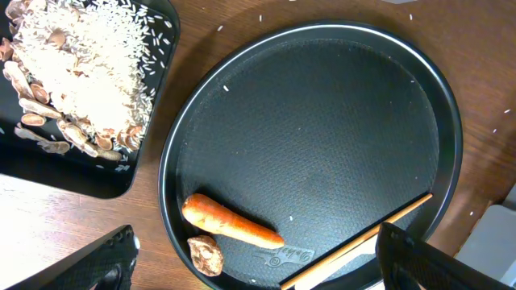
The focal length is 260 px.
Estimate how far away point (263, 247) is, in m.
0.337
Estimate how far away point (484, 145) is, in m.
0.348
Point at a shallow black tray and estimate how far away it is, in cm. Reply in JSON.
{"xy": [325, 140], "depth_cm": 30.4}
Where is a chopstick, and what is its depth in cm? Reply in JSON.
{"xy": [314, 269], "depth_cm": 35.6}
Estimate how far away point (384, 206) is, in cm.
34.8
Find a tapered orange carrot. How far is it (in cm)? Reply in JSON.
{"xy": [206, 214], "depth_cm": 27.6}
